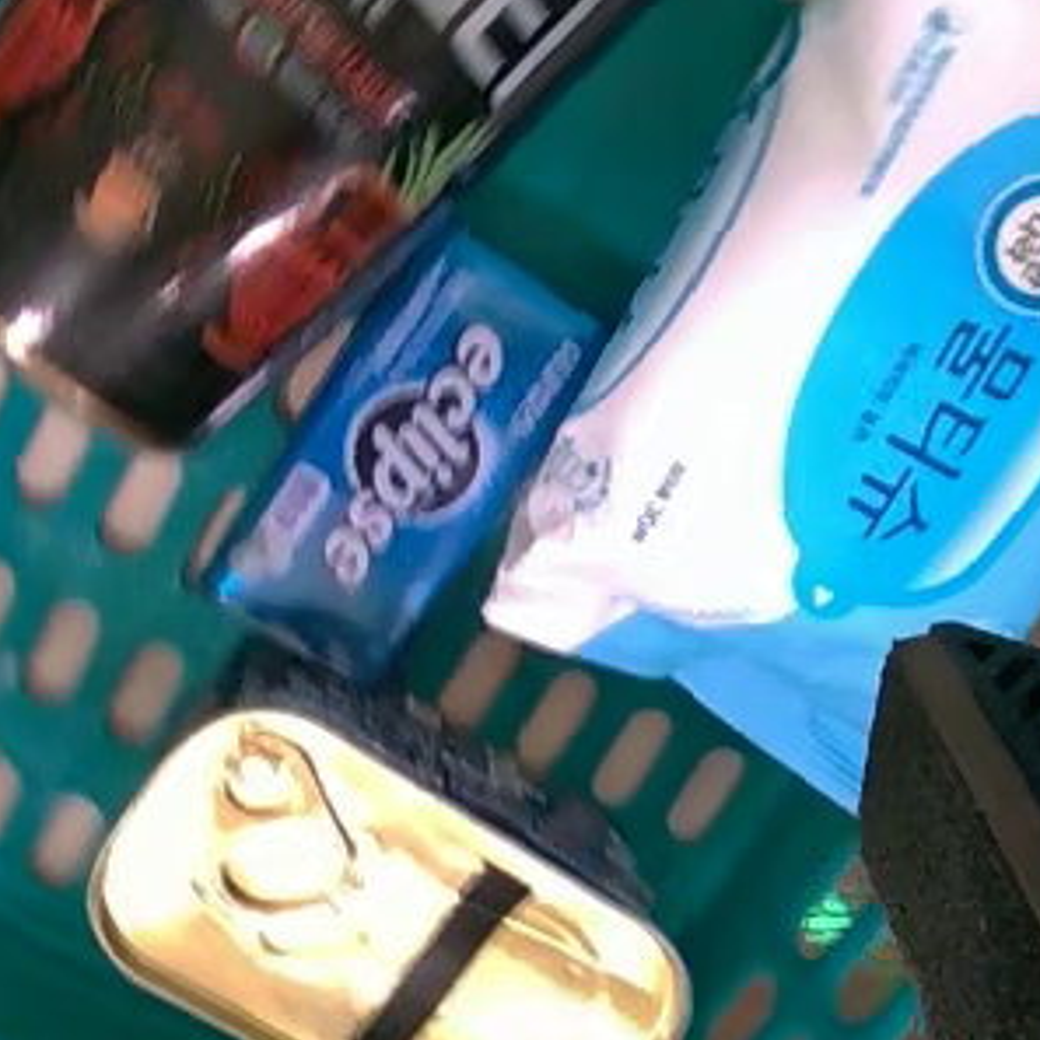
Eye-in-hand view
- What's the physical length of the smaller blue packet?
[a] 116mm
[b] 75mm
- b
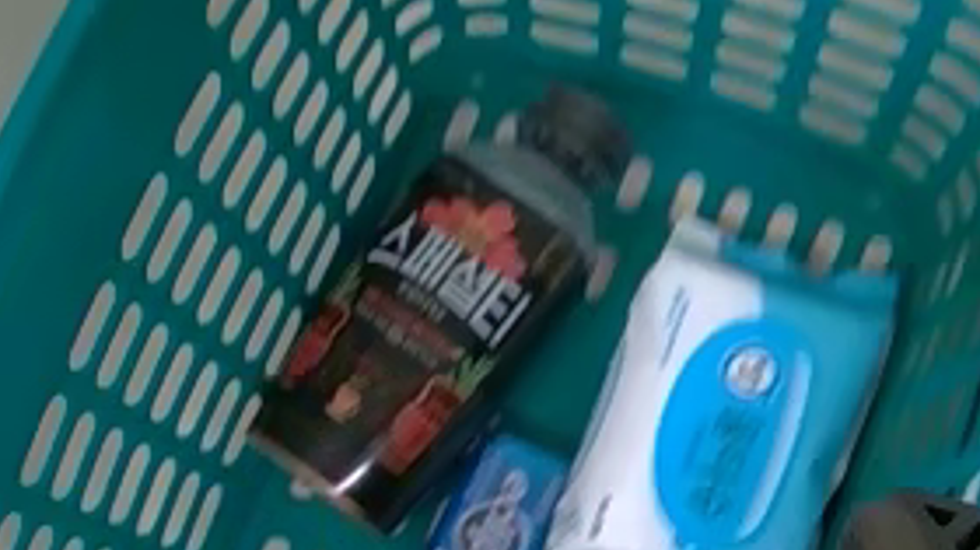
- What's the physical length of the bottle @ (404, 352)?
[a] 330mm
[b] 164mm
- b
